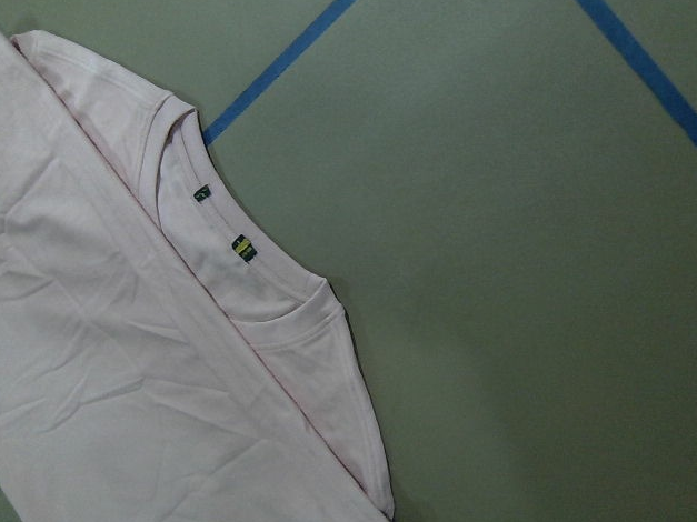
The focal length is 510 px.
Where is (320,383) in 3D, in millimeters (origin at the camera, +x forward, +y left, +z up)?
(344, 19, -82)

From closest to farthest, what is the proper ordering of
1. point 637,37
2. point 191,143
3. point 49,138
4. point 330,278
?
1. point 637,37
2. point 330,278
3. point 191,143
4. point 49,138

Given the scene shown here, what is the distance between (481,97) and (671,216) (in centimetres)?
11.9

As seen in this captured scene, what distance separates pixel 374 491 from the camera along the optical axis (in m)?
0.337

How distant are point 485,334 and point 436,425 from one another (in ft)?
0.217

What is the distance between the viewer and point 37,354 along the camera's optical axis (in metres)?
0.431

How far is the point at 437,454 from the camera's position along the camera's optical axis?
32.1 cm

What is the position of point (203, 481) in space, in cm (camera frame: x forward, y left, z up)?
(38.4, 10.8, -16.5)

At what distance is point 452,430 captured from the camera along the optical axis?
1.037 feet

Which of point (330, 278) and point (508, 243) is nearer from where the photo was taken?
point (508, 243)

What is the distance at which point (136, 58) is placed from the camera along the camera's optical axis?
1.219 ft

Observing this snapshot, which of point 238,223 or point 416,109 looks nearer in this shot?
point 416,109

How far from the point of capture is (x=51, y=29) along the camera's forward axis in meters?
0.396

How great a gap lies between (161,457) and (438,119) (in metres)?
0.320

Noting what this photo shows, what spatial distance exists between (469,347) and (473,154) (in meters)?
0.114

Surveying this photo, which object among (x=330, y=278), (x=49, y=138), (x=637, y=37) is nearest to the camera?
(x=637, y=37)

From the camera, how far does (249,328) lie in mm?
360

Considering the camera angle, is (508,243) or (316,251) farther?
(316,251)

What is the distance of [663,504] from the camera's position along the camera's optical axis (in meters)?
0.280

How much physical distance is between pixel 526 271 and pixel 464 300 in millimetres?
39

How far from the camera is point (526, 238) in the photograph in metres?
0.293

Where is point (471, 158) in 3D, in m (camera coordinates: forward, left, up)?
(0.299, -0.072, 0.060)

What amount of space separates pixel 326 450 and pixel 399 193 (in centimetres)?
17.7
